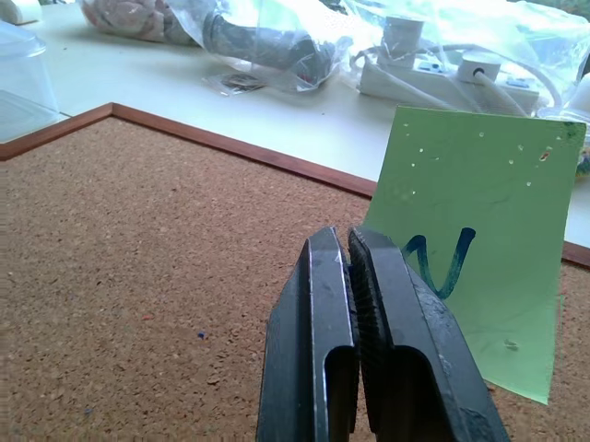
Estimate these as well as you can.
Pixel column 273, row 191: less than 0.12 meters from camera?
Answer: No
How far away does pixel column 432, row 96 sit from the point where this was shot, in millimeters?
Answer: 359 millimeters
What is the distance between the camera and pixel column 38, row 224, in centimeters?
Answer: 19.1 centimeters
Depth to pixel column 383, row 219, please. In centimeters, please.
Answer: 12.7 centimeters
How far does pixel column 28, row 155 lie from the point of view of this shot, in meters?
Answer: 0.245 meters
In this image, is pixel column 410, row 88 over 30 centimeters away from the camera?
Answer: Yes
